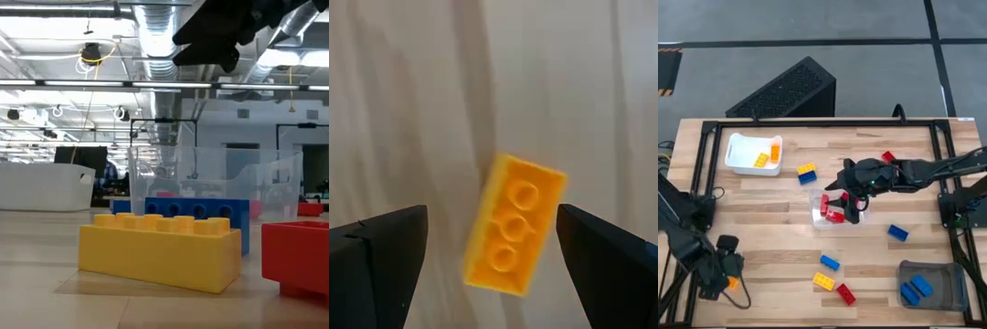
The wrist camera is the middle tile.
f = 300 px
**Distance from the jaw tips to the orange block near [513, 224] along the approach axis?**
~2.3 centimetres

**In image terms, is the orange block near [513, 224] left of the end effector? Yes or no?**
no

**In the wrist camera, up or down from the end effector centerline, how far is the orange block near [513, 224]?**
down: 1.6 centimetres

